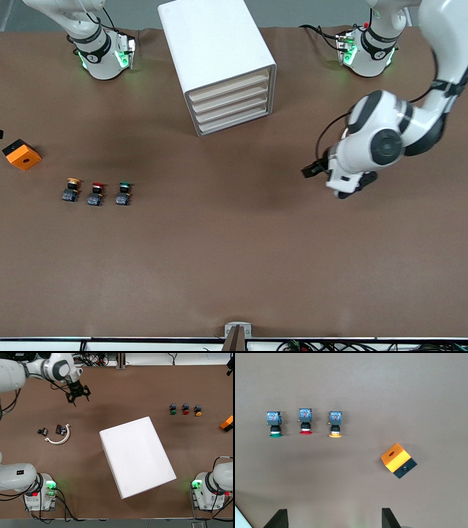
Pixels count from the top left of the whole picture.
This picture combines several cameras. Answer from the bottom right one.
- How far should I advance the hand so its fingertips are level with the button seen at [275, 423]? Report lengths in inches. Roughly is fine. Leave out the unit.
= 13
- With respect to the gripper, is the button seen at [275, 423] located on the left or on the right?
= left
